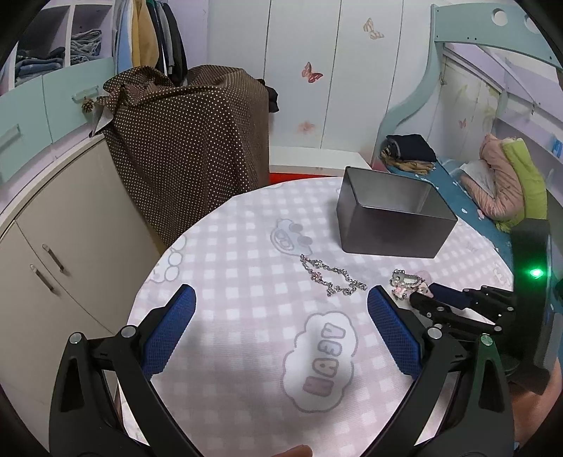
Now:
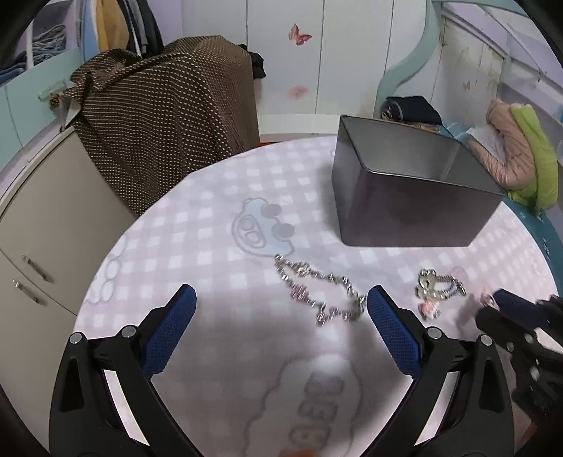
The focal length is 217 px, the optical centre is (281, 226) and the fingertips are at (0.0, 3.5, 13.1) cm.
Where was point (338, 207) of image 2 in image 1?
[340, 228]
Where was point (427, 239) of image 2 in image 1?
[400, 252]
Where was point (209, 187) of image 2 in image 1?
[250, 208]
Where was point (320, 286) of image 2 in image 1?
[329, 274]
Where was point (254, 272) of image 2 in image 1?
[287, 264]
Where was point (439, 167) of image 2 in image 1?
[415, 203]
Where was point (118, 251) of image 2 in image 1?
[178, 246]
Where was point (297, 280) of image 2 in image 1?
[314, 270]
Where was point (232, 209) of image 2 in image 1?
[269, 225]
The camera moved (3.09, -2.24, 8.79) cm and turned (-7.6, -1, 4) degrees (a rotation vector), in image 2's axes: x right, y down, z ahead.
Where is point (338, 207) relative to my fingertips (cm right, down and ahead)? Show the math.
In image 1: (340, 228)
Lens distortion: small
Corrected for the turn = (340, 228) rotated by (7.6, 1, -4) degrees = (344, 195)
Shift in y = 195 − 207 = -12 px
Pixels from centre = 195 − 226 = -31 px
Depth = (focal length × move down − pixels from centre × move ahead) / shift = (217 × (-2.24) − (-31) × 8.79) / (-12) = (-486.08 − (-272.49)) / (-12) = -213.59 / (-12) = 17.8 cm
Right of the camera = (x − centre x) × depth / focal length = (338 − 281) × 17.8 / 217 = 4.7 cm
Down from the camera = (y − centre y) × depth / focal length = (207 − 226) × 17.8 / 217 = -1.6 cm
From the fingertips = (right, down, depth) − fingertips = (4.7, -1.6, 17.8) − (0.0, 3.5, 13.1) = (4.7, -5.1, 4.7) cm
Between the fingers? no
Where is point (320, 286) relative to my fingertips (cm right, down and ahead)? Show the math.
In image 1: (329, 274)
Lens distortion: small
Corrected for the turn = (329, 274) rotated by (7.6, 1, -4) degrees = (334, 241)
Shift in y = 241 − 286 = -45 px
Pixels from centre = 241 − 226 = 15 px
Depth = (focal length × move down − pixels from centre × move ahead) / shift = (217 × (-2.24) − 15 × 8.79) / (-45) = (-486.08 − 131.85) / (-45) = -617.93 / (-45) = 13.7 cm
Right of the camera ≈ 2.6 cm
Down from the camera ≈ 3.9 cm
From the fingertips = (right, down, depth) − fingertips = (2.6, 3.9, 13.7) − (0.0, 3.5, 13.1) = (2.6, 0.4, 0.6) cm
Between the fingers? maybe
